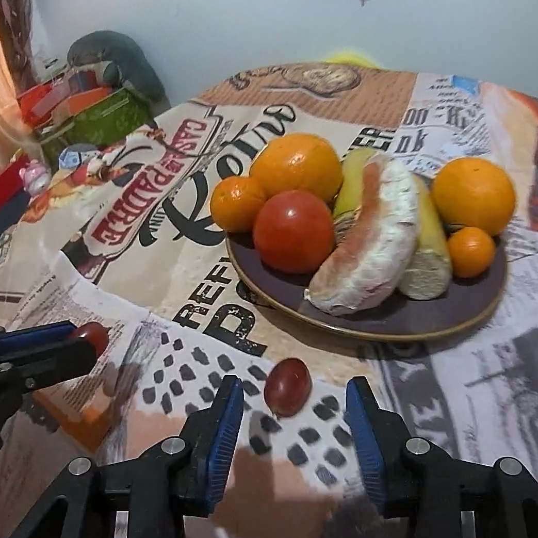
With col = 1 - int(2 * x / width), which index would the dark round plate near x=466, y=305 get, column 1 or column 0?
Column 0.
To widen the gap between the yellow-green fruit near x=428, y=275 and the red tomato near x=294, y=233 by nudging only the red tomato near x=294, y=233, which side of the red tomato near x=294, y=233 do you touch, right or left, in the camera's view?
Right.
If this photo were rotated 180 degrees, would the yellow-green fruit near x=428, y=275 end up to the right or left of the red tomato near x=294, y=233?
Left.
